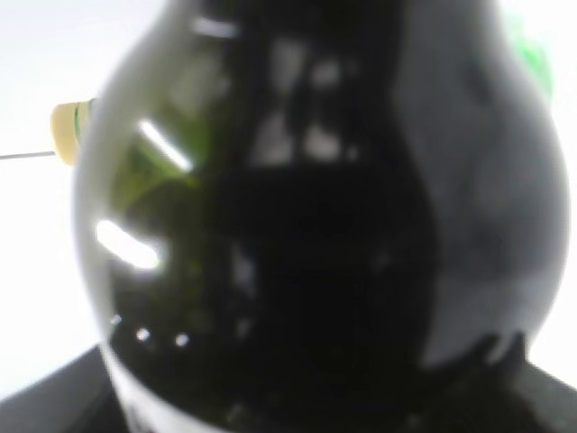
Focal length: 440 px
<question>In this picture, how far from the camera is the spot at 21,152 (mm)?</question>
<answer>353 mm.</answer>
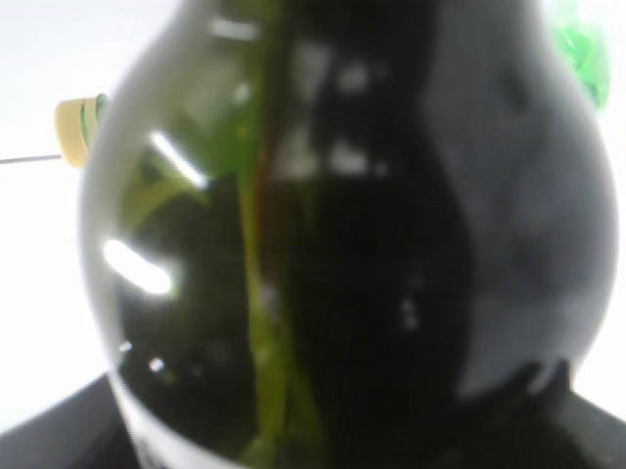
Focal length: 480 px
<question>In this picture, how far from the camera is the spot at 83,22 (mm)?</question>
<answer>316 mm.</answer>
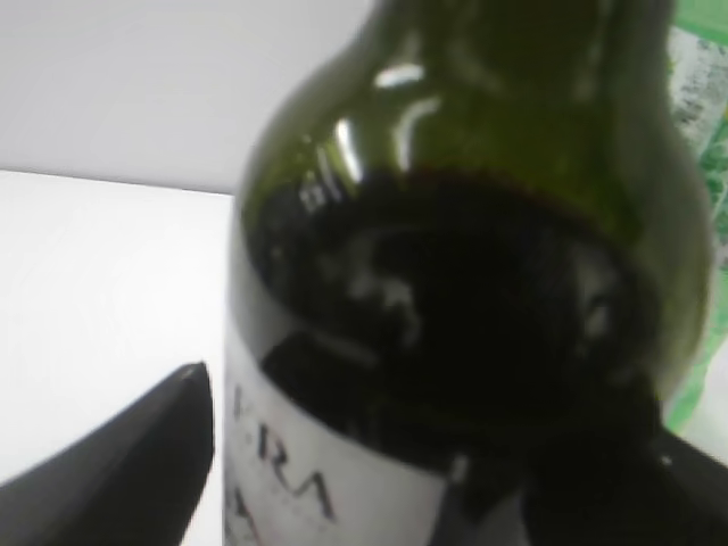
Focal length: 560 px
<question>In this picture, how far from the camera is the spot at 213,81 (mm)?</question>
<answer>329 mm.</answer>
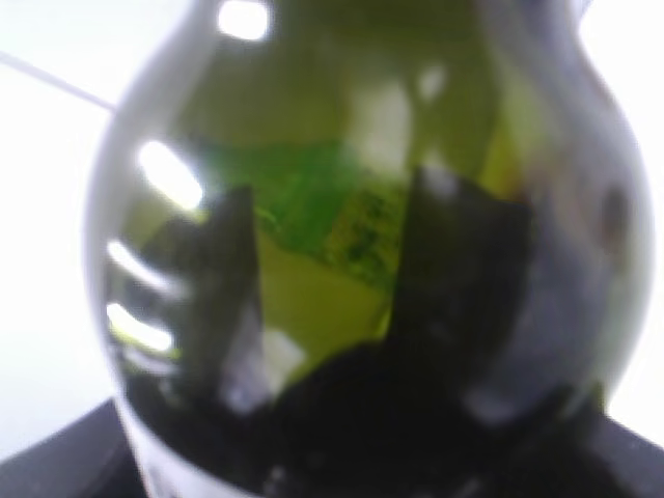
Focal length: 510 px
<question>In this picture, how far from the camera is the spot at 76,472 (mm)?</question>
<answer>66 mm.</answer>
